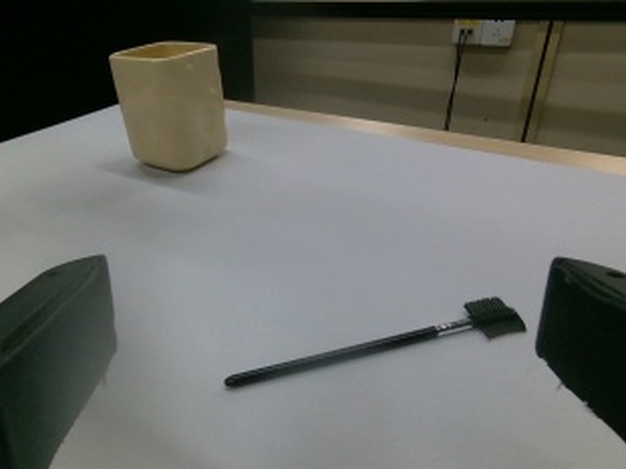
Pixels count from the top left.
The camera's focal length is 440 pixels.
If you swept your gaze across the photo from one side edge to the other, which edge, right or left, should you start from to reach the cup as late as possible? Right
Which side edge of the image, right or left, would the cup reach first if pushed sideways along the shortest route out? Left
